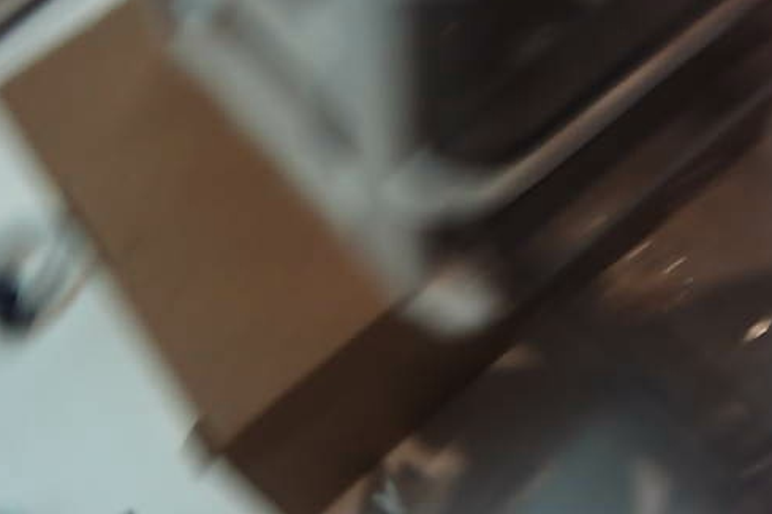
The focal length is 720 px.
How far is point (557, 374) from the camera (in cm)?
26.2
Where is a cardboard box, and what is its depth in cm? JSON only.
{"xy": [307, 377], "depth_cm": 18.5}
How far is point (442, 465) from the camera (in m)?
0.254
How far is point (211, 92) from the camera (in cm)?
23.8
